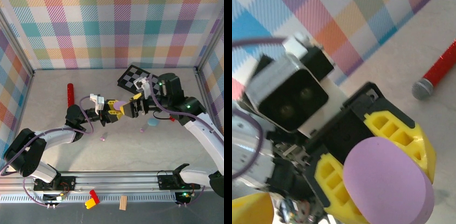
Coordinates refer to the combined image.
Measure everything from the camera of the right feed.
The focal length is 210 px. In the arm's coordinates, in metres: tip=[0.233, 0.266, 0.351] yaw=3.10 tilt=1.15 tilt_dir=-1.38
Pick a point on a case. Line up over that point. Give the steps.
Case: pixel (387, 183)
Going straight down, the gripper lands at: (387, 215)
Offset right in the picture ≈ 0.001 m
Offset up in the picture ≈ 0.017 m
Picture right, in the arm's axes = (cos(yaw), sin(yaw)) = (cos(3.10), sin(3.10)) = (-0.999, 0.042)
Picture up, in the arm's axes = (-sin(yaw), cos(yaw)) = (-0.042, -0.999)
Move = offset right × picture right + offset up × picture up = 0.001 × (-0.999, 0.042) + 0.017 × (-0.042, -0.999) = (-0.002, -0.017) m
Target = tip + move = (0.233, 0.266) + (-0.002, -0.017) = (0.231, 0.249) m
Distance to move = √((-0.002)² + (-0.017)²) = 0.017 m
Lined up before moving (within 0.02 m)? 0.017 < 0.02, so yes
